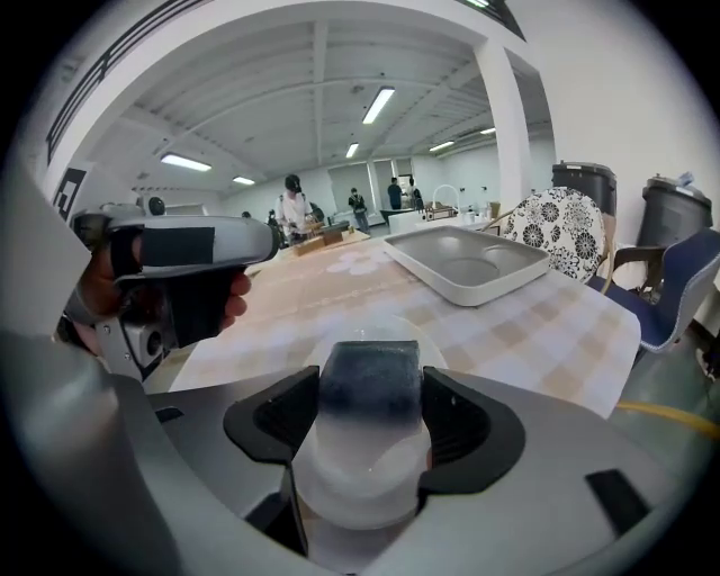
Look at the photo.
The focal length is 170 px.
From the camera, how far is the surface at 404,248 in metres? Digits only.
Answer:
0.40
At which pixel can you see the tray, and how far away, in metres?
Answer:
466,264, 0.27 m
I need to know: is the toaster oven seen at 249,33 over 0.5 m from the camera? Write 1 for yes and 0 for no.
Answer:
No toaster oven visible.
Say how far the surface at 253,158 is from the surface at 495,185. Use metres. Digits only.
Answer:
6.73
